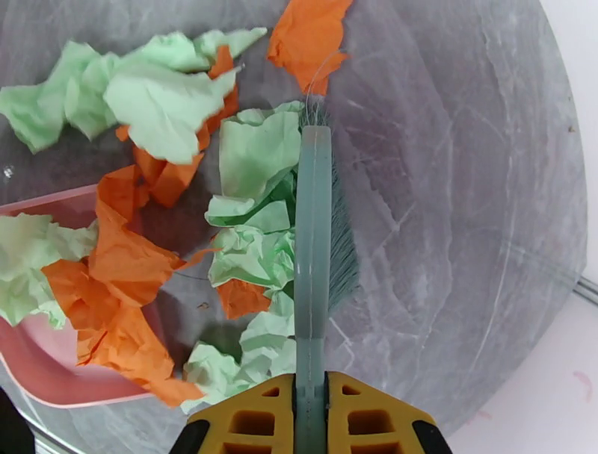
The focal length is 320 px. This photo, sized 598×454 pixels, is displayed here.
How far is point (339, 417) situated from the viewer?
65 mm

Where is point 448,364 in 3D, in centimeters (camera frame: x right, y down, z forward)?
(15.8, 15.3, 30.1)

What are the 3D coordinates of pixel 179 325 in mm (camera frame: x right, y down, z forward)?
(-81, 62, 181)

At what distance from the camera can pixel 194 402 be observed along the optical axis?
0.647 ft

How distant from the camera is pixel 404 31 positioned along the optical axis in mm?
170

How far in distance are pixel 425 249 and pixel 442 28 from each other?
170mm

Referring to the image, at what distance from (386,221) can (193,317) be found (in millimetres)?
141

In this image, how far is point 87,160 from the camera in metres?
0.134

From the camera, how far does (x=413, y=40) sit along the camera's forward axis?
0.174 m

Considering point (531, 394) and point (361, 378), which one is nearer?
point (361, 378)

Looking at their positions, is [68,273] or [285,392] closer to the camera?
[285,392]

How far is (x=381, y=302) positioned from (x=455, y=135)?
0.454 ft

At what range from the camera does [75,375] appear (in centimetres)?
15.7

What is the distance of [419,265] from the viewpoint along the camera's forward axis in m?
0.233

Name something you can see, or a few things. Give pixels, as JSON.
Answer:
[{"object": "teal brush", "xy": [312, 224]}]

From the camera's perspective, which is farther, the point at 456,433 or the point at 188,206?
the point at 456,433

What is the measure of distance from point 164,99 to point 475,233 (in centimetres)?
25.3

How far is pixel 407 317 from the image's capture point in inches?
9.73
